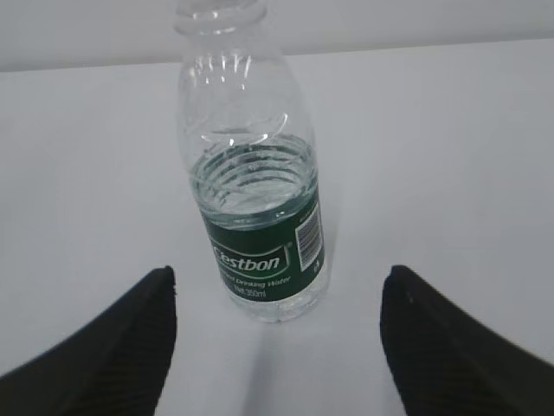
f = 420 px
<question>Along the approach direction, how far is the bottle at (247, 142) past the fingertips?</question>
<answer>78 millimetres</answer>
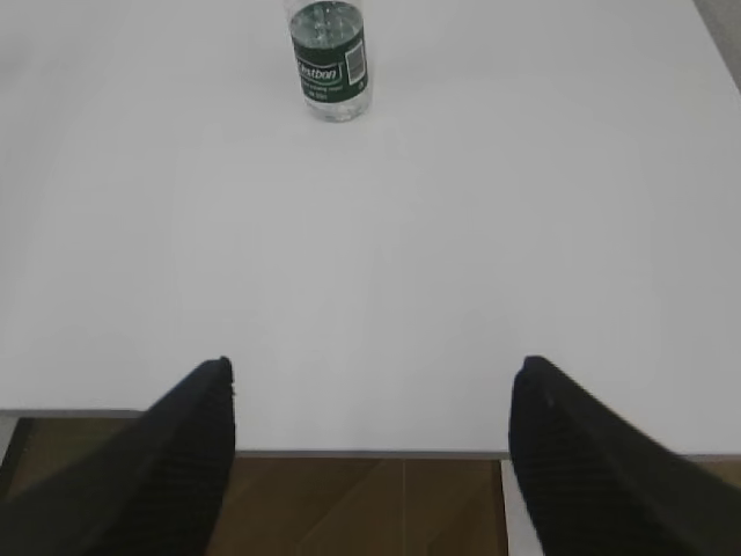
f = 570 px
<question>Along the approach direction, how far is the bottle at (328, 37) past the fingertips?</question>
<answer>349 millimetres</answer>
